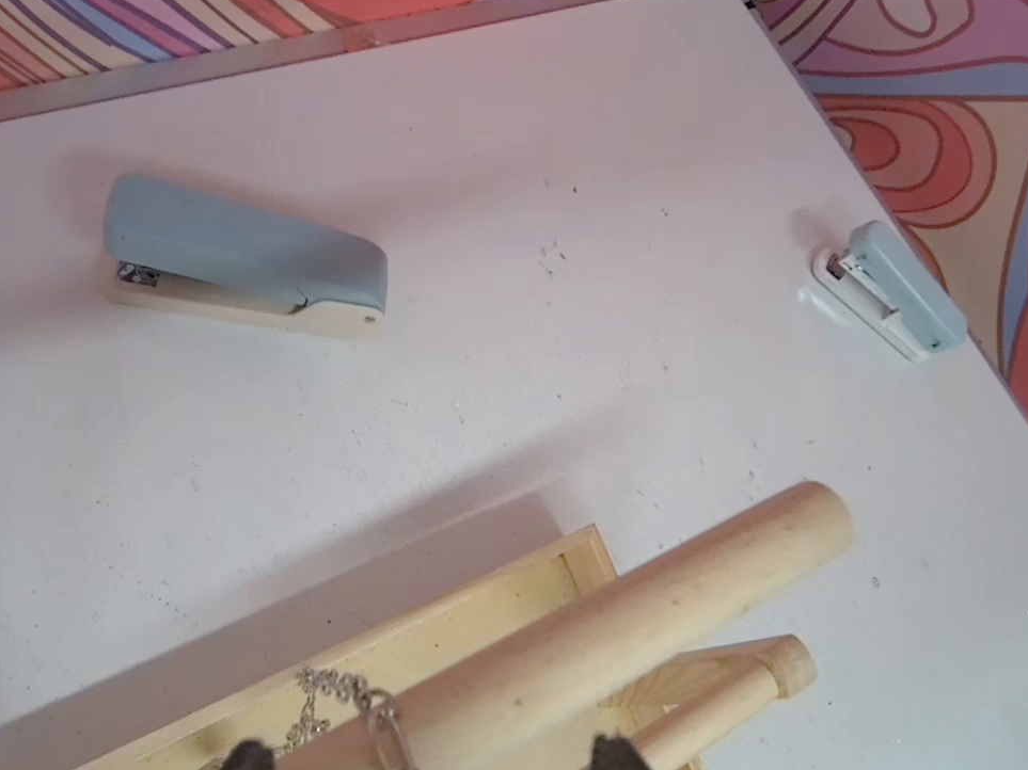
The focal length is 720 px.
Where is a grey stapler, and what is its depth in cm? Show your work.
Location: (207, 256)
Edges: (104, 234), (386, 279)
Span in pixels = sqrt((386 - 104)**2 + (279 - 234)**2) = 286 px
Real span ~ 14.4 cm
Distance from the camera = focal length * real span / span in pixels = 720 * 14.4 / 286 = 36.3 cm
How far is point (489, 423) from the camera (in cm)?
43.0
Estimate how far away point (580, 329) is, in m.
0.471
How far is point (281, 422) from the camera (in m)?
0.395
